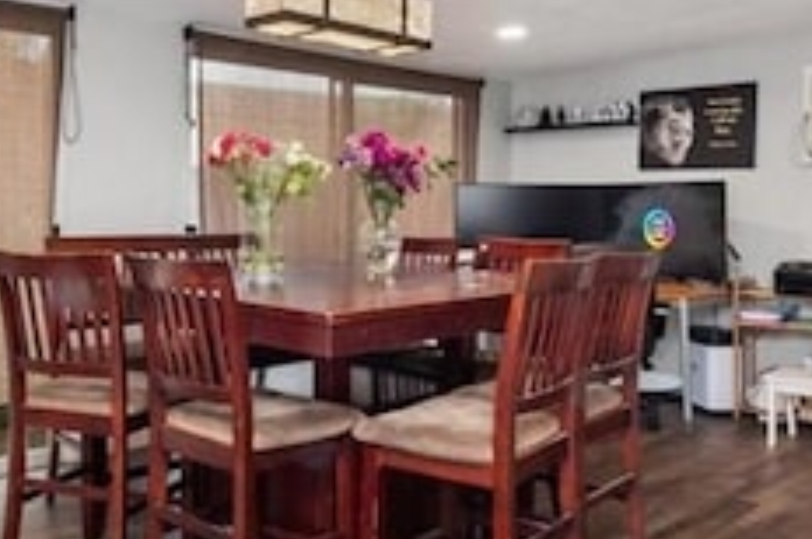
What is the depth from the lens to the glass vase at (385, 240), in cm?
326.0
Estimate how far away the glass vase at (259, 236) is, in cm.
309.5
